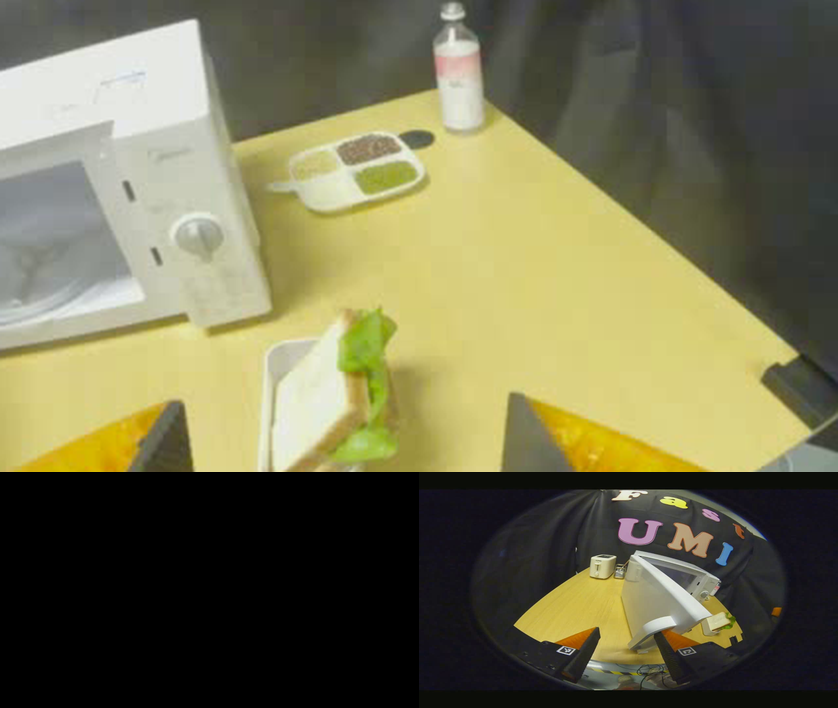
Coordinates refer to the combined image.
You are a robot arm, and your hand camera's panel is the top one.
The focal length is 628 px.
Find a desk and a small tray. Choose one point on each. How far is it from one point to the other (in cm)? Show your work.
Desk: at (573, 313), depth ≈ 51.4 cm
Small tray: at (356, 172), depth ≈ 78.3 cm
Offset in the image plane ≈ 22.9 cm
Depth offset = 78.3 − 51.4 = 26.9 cm
Total distance = √(offset in the image plane² + depth offset²) = √(22.9² + 26.9²) = 35.3 cm
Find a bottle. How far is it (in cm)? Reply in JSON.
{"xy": [459, 69], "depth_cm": 79.2}
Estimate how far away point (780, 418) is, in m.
0.35
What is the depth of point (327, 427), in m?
0.34
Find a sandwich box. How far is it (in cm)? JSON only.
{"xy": [323, 421], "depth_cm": 35.2}
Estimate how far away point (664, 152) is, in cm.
105.5
